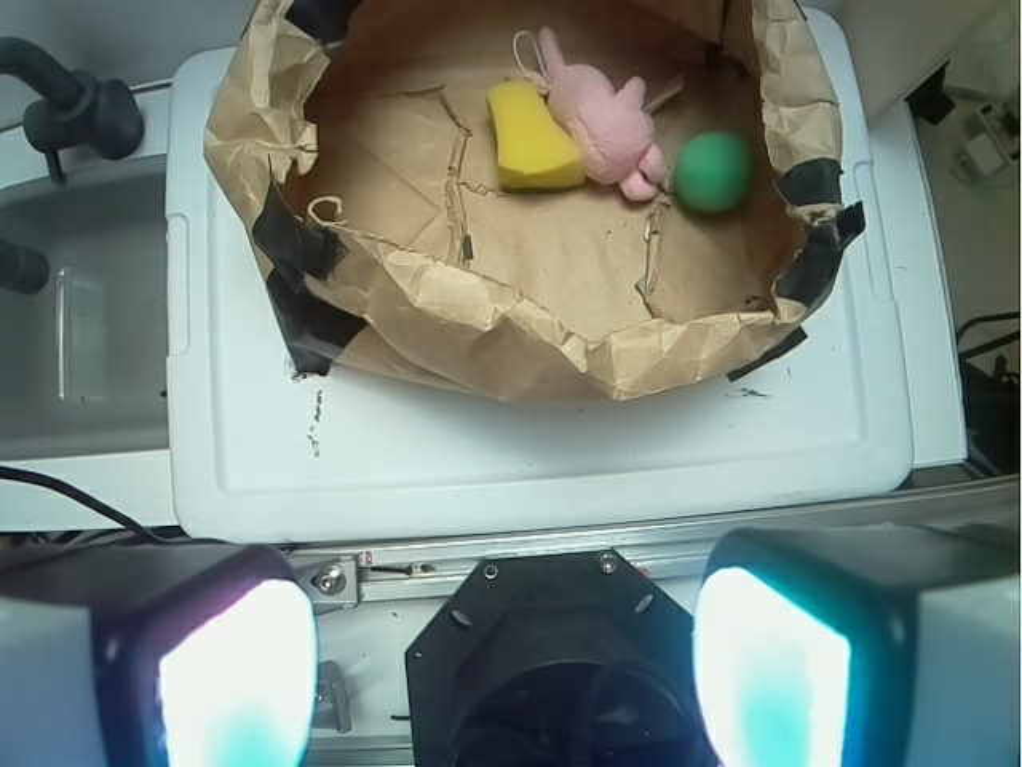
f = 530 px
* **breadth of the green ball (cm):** 4
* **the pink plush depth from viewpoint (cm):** 26
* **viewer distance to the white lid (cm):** 28
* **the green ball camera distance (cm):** 26
